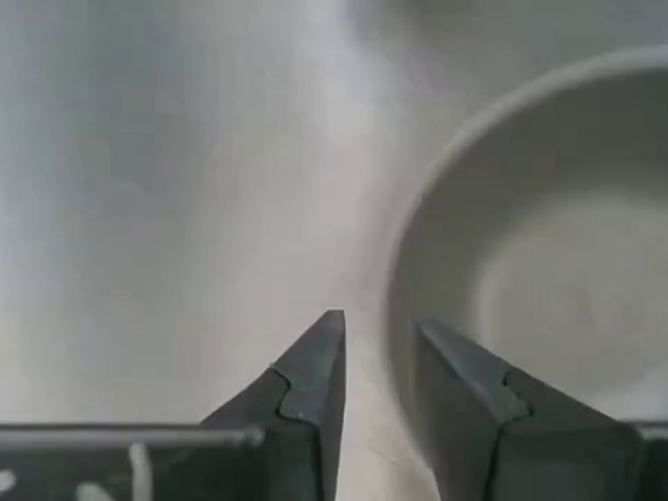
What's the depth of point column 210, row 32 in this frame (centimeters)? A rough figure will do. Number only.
30
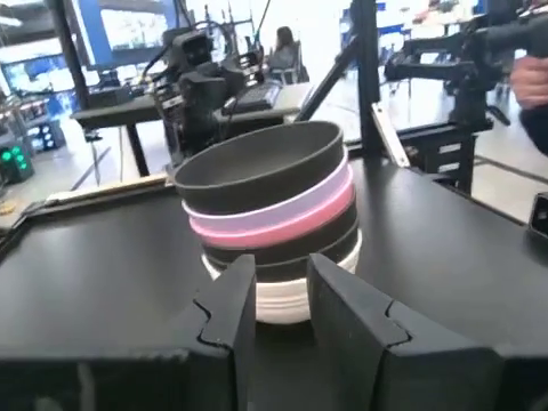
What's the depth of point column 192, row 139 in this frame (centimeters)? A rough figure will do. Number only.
72
